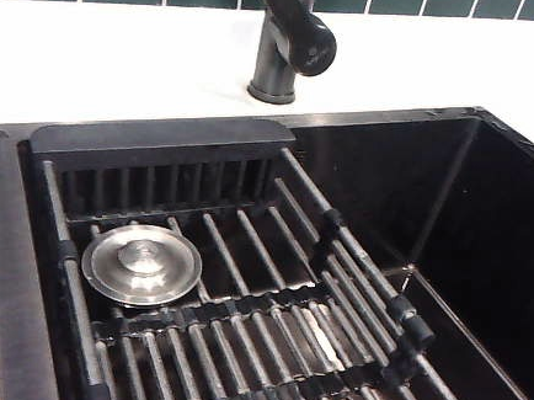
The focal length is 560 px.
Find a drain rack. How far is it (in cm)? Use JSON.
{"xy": [337, 331], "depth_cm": 42.2}
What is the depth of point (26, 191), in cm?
37.1
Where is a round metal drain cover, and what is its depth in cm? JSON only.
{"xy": [138, 264], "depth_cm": 40.4}
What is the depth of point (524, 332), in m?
0.564
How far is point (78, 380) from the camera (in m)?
0.283
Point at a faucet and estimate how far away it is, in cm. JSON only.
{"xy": [297, 42], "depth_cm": 44.9}
